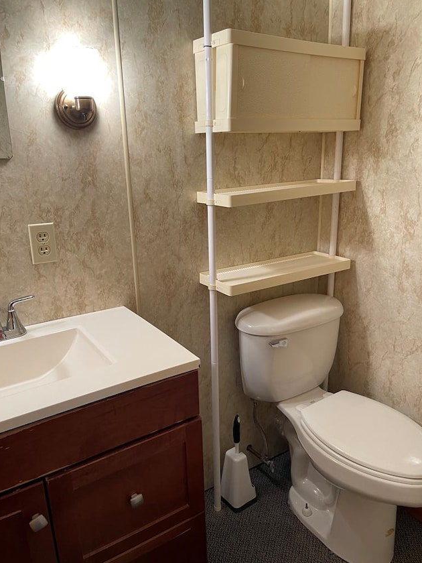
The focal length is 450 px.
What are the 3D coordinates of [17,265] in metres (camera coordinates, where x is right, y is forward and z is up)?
(-0.55, 1.29, 0.05)

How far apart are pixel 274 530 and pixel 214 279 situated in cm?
97

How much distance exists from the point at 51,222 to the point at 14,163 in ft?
0.62

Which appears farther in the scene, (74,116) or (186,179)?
(186,179)

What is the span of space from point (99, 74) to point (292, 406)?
4.26ft

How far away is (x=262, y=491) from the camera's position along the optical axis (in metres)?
1.86

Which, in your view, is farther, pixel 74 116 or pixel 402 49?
pixel 402 49

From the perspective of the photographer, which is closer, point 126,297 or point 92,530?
point 92,530

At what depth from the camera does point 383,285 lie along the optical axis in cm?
171

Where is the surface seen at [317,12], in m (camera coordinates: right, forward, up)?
(0.39, 1.64, 0.98)

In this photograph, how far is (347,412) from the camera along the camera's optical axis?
1.55 m

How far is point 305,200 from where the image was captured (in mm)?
1827

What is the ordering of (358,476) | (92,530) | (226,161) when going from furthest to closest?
(226,161)
(358,476)
(92,530)

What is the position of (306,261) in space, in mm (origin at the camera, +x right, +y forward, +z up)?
(382, 1807, 82)

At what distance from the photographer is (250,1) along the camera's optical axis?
4.89ft

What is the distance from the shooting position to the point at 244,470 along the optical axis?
175 cm

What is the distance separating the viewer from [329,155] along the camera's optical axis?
5.88ft

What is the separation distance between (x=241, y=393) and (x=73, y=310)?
80cm

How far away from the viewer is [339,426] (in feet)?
4.84

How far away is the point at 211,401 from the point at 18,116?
46.5 inches

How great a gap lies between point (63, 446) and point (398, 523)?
1386 mm

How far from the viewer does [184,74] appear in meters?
1.43

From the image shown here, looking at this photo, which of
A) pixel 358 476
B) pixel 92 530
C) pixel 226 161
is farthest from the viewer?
pixel 226 161
